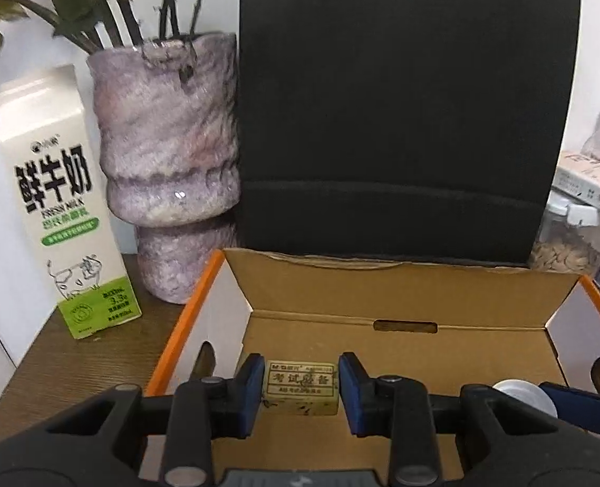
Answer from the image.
<question>Would you say the small yellowish eraser block at pixel (301, 381) lies more than 30 cm from where the camera is? Reply YES or NO.</question>
<answer>NO</answer>
<question>Would you say the vase at pixel (167, 146) lies more than 10 cm from where the camera is? Reply YES or NO.</question>
<answer>YES</answer>
<question>Would you say the black paper bag at pixel (404, 115) lies more than 50 cm from where the camera is? Reply YES or NO.</question>
<answer>NO</answer>
<question>Would you say pixel (141, 22) lies more than 50 cm from where the camera is? Reply YES or NO.</question>
<answer>NO</answer>
<question>Would you say the table at pixel (40, 362) lies more than 46 cm from where the camera is? Reply YES or NO.</question>
<answer>NO</answer>
<question>Would you say the milk carton at pixel (61, 210) lies more than 63 cm from where the camera is? Reply YES or NO.</question>
<answer>NO</answer>
<question>For pixel (85, 83) and pixel (523, 30), how much farther from the camera is the first?</question>
<answer>9.7 cm</answer>
